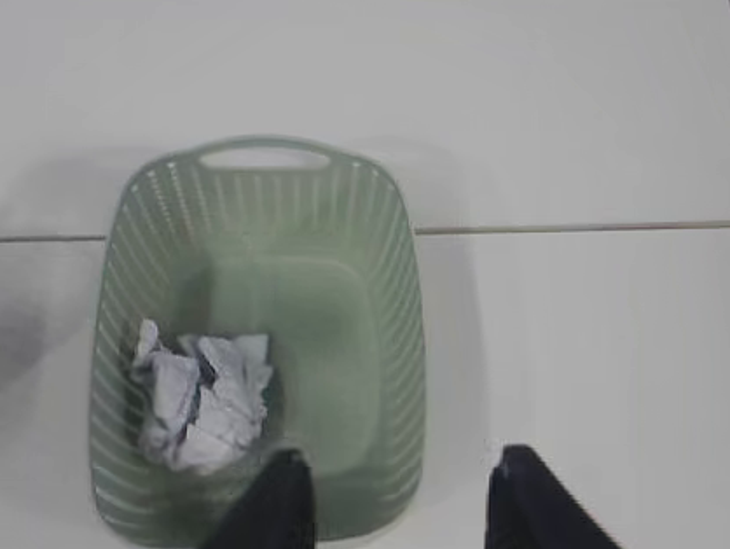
**Question:** Taking depth into account, what's the distance between the point at <393, 516> and the waste paper at <205, 399>?
**Answer:** 118 millimeters

**Question:** What's the z-distance of the waste paper at <205, 399> from the camera?
**Answer:** 437 millimeters

**Question:** So how far is the point at <252, 465> from the point at <329, 291>?
**Answer:** 114 millimeters

**Question:** Which is at a greater distance from the camera, the point at <393, 516> or the point at <329, 291>?
**Answer:** The point at <329, 291>

**Question:** What's the camera-distance offset of the point at <56, 359> beyond the point at <285, 495>?
**Answer:** 397 millimeters

**Question:** what is distance between the point at <56, 359> and the point at <285, 495>
**Answer:** 431 millimeters

